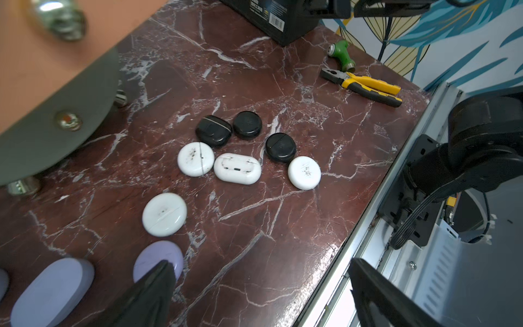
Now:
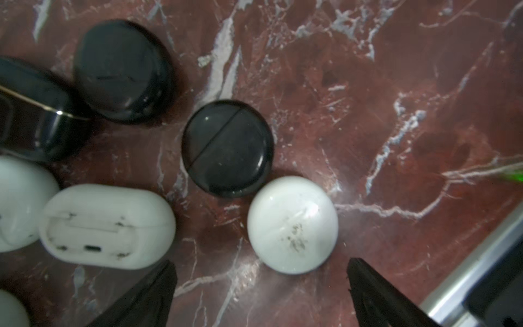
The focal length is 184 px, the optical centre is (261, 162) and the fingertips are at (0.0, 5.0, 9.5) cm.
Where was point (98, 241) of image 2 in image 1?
[239, 166]
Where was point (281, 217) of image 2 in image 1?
[301, 165]
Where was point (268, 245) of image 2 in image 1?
[297, 173]
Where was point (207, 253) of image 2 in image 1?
[270, 188]
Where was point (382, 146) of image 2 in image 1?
[331, 154]
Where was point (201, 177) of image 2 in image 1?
[274, 152]
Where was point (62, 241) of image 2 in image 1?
[226, 166]
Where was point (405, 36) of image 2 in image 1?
[331, 125]
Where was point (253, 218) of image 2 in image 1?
[291, 166]
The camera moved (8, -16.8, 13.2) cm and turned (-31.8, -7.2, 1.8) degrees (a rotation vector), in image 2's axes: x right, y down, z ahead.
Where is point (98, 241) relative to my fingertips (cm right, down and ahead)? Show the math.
In image 1: (239, 166)
Lens distortion: small
With the camera's turn undone = (239, 166) rotated by (31.8, 7.2, -1.8) degrees = (260, 54)
Disparity in y = 54 - 241 = -187 px
Pixels from centre = 54 - 162 = -108 px
Depth = (focal length · move down - pixels from centre · move ahead) / disparity = (184 · (-16.8) - (-108) · 13.2) / (-187) = (-3091.2 - (-1425.6)) / (-187) = -1665.6 / (-187) = 8.9 cm
Right of the camera ≈ -7.9 cm
Down from the camera ≈ 3.6 cm
From the fingertips = (right, down, depth) - fingertips = (-7.9, 3.6, 8.9) - (0.0, 5.0, 9.5) = (-7.9, -1.4, -0.6) cm
If I closed now, would that point be between the fingertips? no
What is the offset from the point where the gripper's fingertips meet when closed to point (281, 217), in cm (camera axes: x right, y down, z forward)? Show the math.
In image 1: (301, 165)
Lens distortion: small
With the camera's turn undone = (301, 165) rotated by (31.8, 7.2, -1.8) degrees = (334, 47)
Disparity in y = 47 - 217 = -170 px
Pixels from centre = 47 - 162 = -115 px
Depth = (focal length · move down - pixels from centre · move ahead) / disparity = (184 · (-16.8) - (-115) · 13.2) / (-170) = (-3091.2 - (-1518)) / (-170) = -1573.2 / (-170) = 9.3 cm
Right of the camera ≈ 1.0 cm
Down from the camera ≈ 2.6 cm
From the fingertips = (right, down, depth) - fingertips = (1.0, 2.6, 9.3) - (0.0, 5.0, 9.5) = (1.0, -2.4, -0.2) cm
If I closed now, would that point be between the fingertips? no
